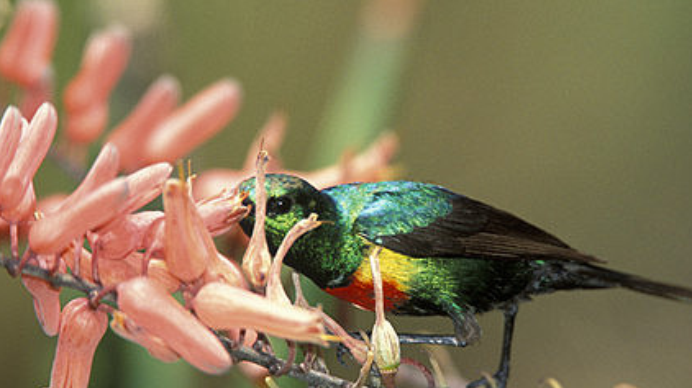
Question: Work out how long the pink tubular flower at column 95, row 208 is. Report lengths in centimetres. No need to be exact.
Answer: 3 centimetres.

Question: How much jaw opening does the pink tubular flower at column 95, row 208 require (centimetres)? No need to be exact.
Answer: 1 centimetre.

